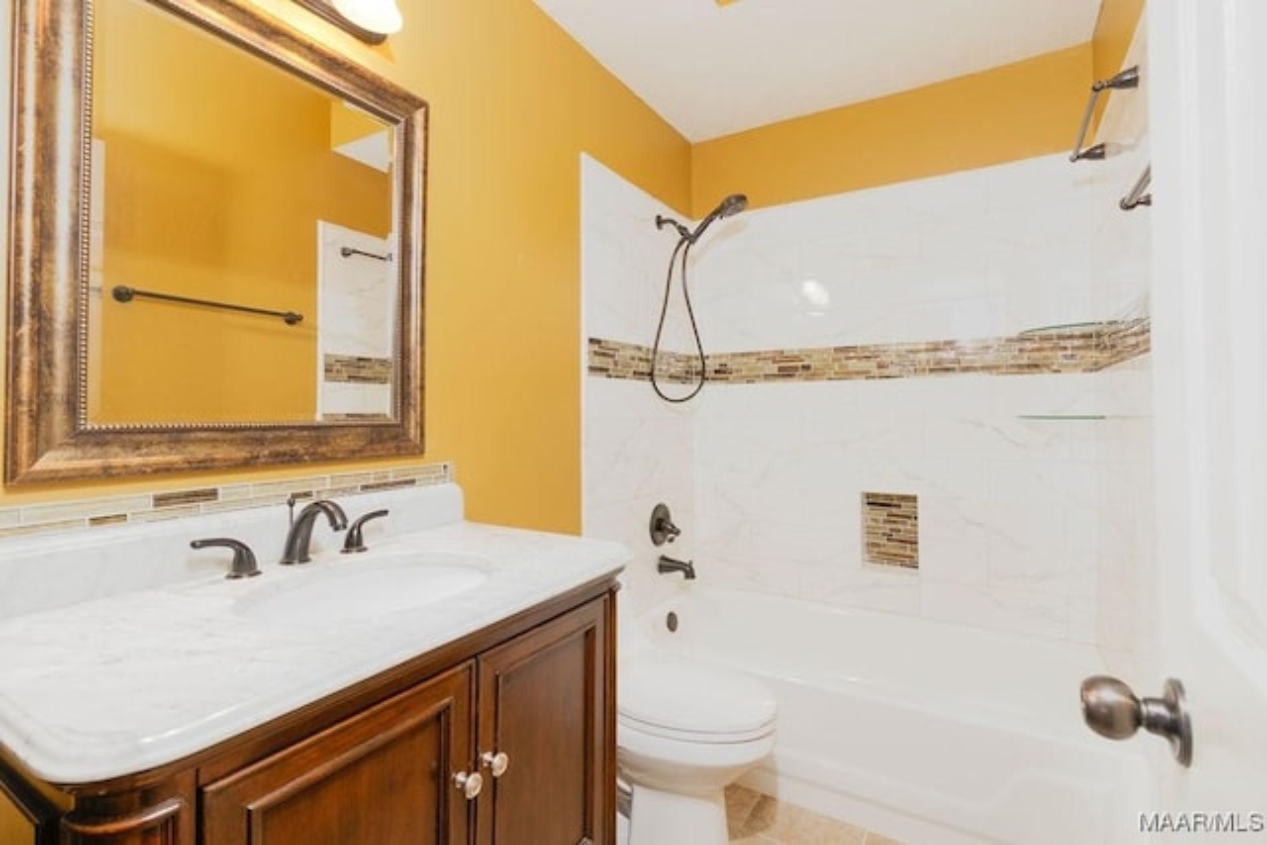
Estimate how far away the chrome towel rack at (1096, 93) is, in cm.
146.3
